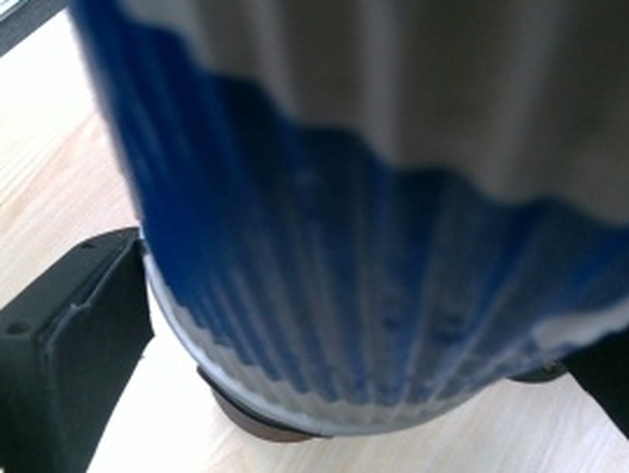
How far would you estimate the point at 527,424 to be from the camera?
35.6 cm

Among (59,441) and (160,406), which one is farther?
(160,406)

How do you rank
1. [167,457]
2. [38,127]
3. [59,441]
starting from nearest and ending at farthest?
1. [59,441]
2. [167,457]
3. [38,127]

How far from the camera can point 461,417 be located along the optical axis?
35.3cm

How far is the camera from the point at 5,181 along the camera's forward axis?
372 millimetres

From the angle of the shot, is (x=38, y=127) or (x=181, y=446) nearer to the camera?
(x=181, y=446)

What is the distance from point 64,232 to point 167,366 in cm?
12.5

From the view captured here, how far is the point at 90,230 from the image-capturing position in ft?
1.202

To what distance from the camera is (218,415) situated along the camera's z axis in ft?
1.103

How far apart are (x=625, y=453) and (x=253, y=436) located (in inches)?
10.01

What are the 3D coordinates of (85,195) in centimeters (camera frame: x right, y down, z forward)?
(-17.3, -3.1, 37.5)

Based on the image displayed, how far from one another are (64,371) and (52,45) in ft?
1.428

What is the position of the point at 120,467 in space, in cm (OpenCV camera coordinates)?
(-12.3, 14.6, 31.9)

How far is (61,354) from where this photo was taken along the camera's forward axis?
0.220ft

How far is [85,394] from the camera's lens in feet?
0.239

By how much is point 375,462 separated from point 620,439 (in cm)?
17.3

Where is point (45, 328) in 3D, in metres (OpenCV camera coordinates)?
(-0.036, 0.012, 0.067)

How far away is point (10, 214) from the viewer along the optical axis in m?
0.364

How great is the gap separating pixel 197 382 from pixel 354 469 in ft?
0.386

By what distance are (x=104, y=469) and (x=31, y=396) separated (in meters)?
0.297

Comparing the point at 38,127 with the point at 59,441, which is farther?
the point at 38,127

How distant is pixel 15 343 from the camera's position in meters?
0.064

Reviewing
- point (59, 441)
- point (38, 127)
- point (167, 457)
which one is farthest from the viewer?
point (38, 127)
